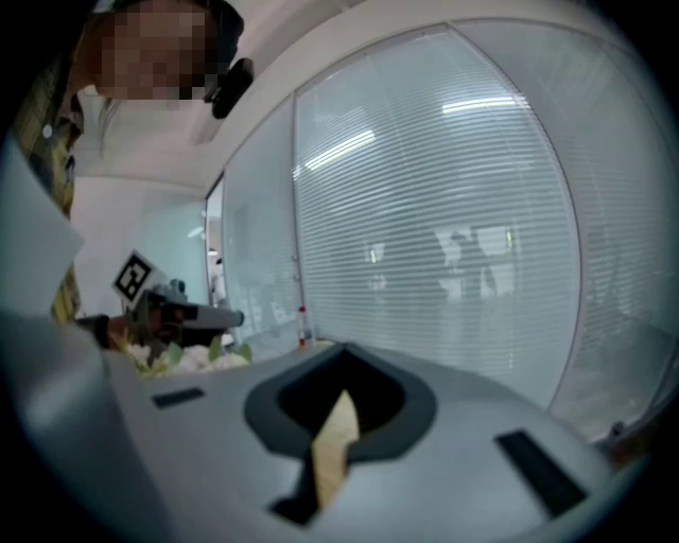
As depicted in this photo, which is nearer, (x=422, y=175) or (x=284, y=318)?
(x=422, y=175)

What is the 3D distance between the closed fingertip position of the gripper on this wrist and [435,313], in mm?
467

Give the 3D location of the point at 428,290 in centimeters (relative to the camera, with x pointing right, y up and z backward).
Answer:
(27.2, -6.7, -46.2)

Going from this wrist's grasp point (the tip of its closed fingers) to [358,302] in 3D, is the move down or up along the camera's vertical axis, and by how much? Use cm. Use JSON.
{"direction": "down", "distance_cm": 7.9}

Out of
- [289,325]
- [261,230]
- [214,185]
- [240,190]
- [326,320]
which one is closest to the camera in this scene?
[326,320]

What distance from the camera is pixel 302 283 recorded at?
764 millimetres

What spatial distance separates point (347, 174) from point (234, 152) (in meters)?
1.524

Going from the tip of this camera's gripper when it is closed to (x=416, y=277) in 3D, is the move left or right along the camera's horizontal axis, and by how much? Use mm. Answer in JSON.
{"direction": "right", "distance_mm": 247}

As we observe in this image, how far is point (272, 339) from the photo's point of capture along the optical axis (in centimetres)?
94.4

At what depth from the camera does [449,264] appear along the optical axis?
0.423m

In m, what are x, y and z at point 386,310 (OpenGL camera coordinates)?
(0.161, -0.147, -0.543)

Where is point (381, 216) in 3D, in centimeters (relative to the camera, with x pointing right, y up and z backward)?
(14.1, 18.1, -53.5)

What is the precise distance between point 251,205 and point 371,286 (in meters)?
1.013

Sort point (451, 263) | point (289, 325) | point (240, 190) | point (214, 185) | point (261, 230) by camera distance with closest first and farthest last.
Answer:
point (451, 263)
point (289, 325)
point (261, 230)
point (240, 190)
point (214, 185)

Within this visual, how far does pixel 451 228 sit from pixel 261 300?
1071 millimetres

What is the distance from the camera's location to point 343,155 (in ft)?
1.972

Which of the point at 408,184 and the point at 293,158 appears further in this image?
the point at 293,158

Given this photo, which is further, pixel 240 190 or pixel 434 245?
pixel 240 190

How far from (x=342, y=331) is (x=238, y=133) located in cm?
208.2

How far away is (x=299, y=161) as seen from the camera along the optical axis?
2.443ft

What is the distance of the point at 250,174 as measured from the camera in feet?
3.397

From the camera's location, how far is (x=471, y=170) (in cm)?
35.5

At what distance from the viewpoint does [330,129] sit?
627 millimetres

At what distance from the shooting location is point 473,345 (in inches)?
14.93

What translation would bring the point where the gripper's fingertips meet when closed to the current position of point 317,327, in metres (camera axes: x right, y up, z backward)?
(-0.103, -0.224, -0.621)

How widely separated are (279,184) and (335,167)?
15.77 inches

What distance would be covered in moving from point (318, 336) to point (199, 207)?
8.515 feet
